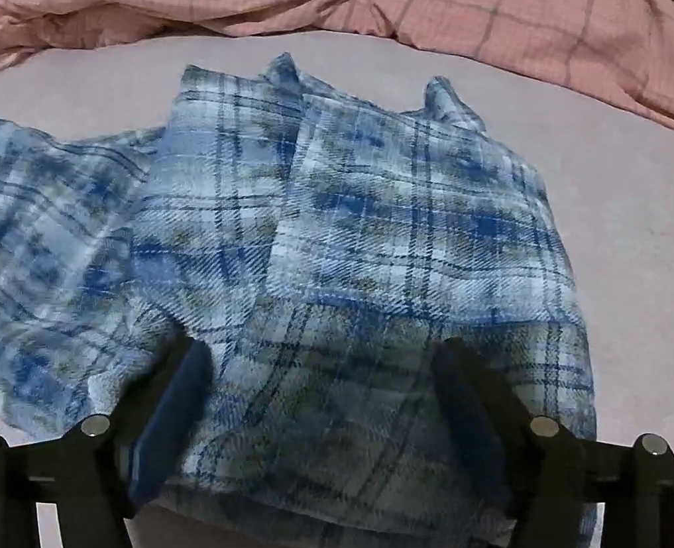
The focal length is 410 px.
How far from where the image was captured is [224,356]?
10.8 centimetres

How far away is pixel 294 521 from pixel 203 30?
0.580 m

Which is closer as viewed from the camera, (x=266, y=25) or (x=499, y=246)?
(x=499, y=246)

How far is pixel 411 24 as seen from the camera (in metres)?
0.428

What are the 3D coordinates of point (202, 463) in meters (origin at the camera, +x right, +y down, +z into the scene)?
(-0.032, 0.046, 0.088)

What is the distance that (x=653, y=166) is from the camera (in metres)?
0.286

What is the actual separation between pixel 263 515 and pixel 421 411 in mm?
50

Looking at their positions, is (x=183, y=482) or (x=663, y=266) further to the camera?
(x=663, y=266)

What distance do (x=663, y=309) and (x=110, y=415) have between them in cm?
26.2

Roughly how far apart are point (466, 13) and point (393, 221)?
41.3 centimetres

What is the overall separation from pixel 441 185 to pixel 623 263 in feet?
0.482

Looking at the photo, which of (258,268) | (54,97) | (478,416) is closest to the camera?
(478,416)

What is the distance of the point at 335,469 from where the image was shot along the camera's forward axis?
0.094 metres

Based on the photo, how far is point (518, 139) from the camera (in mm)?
294

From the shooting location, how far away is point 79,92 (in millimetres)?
335

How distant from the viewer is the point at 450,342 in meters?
0.105

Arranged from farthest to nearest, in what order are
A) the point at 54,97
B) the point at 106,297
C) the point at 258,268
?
the point at 54,97 → the point at 106,297 → the point at 258,268

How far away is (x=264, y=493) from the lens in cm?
8.8

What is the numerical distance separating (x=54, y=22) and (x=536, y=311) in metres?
0.707

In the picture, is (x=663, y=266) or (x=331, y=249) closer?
(x=331, y=249)

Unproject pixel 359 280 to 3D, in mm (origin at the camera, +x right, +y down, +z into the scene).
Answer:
(7, 2, 122)

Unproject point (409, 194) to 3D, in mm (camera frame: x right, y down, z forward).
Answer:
(27, -29, 147)

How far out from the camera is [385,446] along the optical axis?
9.7 centimetres
